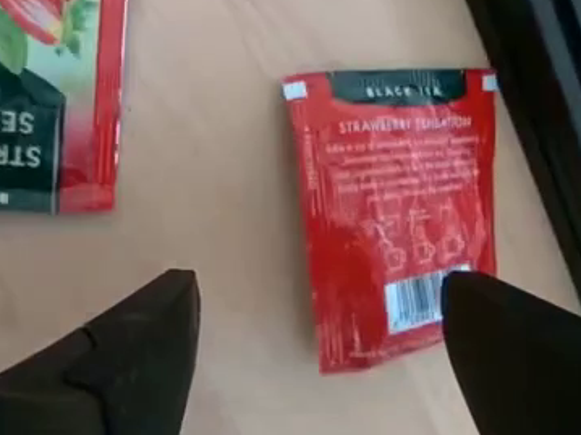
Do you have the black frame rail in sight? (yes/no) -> Yes
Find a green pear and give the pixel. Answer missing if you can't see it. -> missing
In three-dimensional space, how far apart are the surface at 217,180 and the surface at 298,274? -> 3.1 centimeters
